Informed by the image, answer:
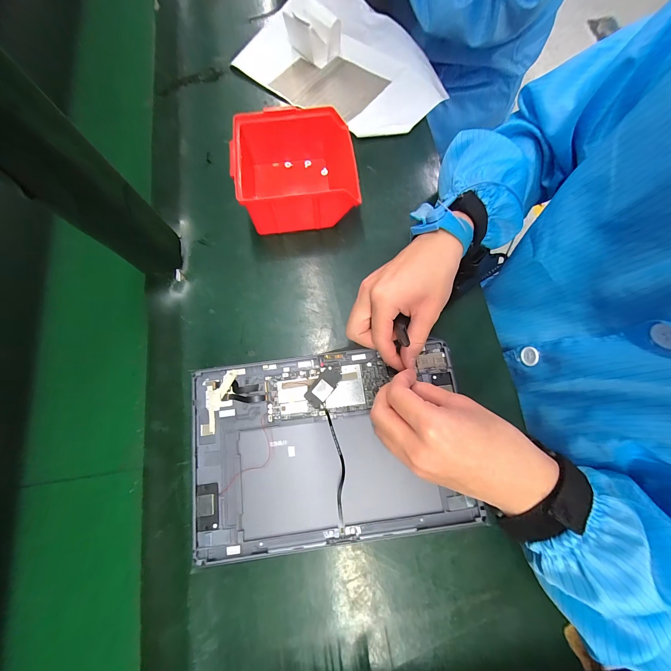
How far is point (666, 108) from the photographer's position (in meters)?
0.193

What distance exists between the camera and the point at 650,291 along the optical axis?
0.208 metres

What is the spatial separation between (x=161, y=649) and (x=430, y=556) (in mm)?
248

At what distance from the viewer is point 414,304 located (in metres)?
0.249

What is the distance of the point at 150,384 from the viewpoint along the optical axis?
30.7 centimetres

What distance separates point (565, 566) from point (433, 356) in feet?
0.565

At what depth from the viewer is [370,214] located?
365 mm

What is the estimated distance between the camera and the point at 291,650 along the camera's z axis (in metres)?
0.252

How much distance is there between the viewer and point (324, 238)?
35.6cm

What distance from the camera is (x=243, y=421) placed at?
275 millimetres

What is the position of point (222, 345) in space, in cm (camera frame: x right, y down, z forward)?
(-12.6, 1.1, 31.8)

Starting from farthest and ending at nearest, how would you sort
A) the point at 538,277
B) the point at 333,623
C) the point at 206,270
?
the point at 206,270 > the point at 538,277 > the point at 333,623

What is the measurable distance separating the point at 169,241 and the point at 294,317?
16.3 cm

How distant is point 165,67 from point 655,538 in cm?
72.0

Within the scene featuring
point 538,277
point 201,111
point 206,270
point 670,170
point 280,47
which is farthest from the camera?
point 280,47

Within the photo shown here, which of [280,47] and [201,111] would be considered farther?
[280,47]

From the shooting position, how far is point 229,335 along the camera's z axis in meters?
0.322

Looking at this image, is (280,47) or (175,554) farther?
(280,47)

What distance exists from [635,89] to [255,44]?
502 millimetres

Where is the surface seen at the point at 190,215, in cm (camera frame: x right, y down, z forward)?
(-18.4, -15.3, 36.4)

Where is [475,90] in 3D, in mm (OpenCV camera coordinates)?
(300, -525, 613)

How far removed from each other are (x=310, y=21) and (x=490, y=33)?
325mm
